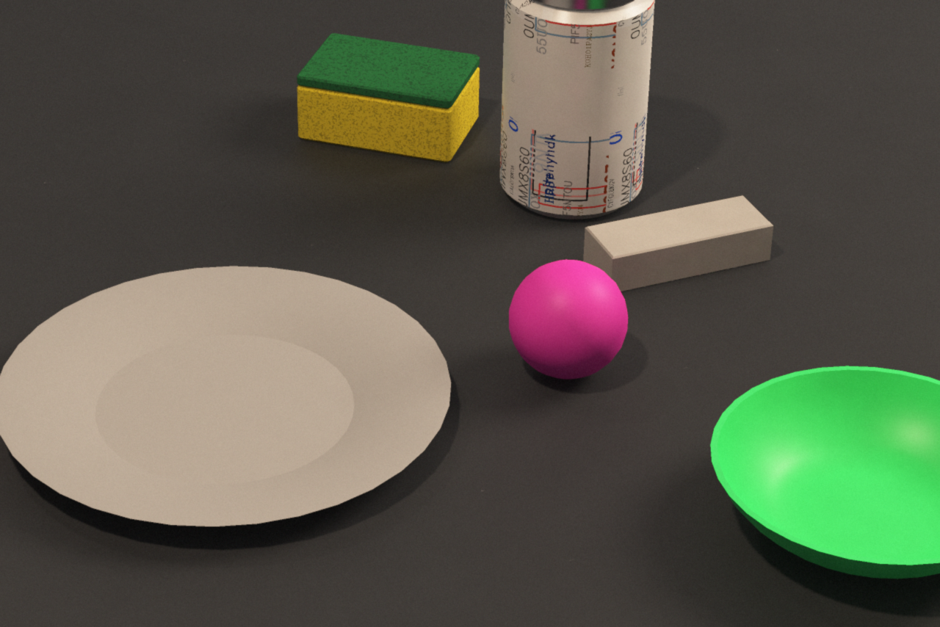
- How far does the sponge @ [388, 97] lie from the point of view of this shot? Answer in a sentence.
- The z-distance from the camera to the sponge @ [388, 97] is 128.1 centimetres.
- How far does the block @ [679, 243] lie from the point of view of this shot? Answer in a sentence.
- The z-distance from the camera to the block @ [679, 243] is 118.5 centimetres.
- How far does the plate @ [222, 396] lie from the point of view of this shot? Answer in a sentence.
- The z-distance from the camera to the plate @ [222, 396] is 109.6 centimetres.
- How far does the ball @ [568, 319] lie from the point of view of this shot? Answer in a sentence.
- The z-distance from the camera to the ball @ [568, 319] is 108.3 centimetres.
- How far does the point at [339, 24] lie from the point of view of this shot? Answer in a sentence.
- The z-distance from the camera to the point at [339, 24] is 143.8 centimetres.
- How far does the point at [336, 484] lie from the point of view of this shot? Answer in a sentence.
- The z-distance from the camera to the point at [336, 484] is 102.6 centimetres.
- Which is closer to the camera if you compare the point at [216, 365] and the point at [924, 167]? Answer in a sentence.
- Weighing the point at [216, 365] against the point at [924, 167] for camera distance, the nearer is the point at [216, 365].
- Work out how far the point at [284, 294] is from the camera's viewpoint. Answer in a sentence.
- The point at [284, 294] lies at roughly 115.6 centimetres from the camera.
